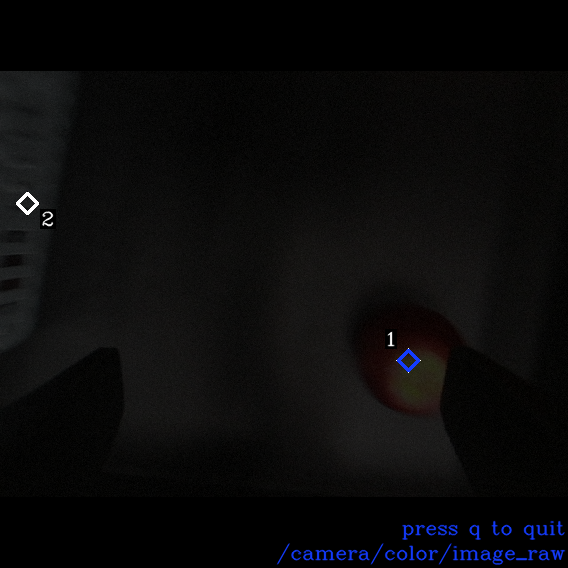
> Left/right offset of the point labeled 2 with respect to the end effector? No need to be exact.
6 inches left.
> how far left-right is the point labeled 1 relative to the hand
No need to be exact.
3 inches right.
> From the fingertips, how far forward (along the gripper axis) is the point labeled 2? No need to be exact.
Around 7 inches.
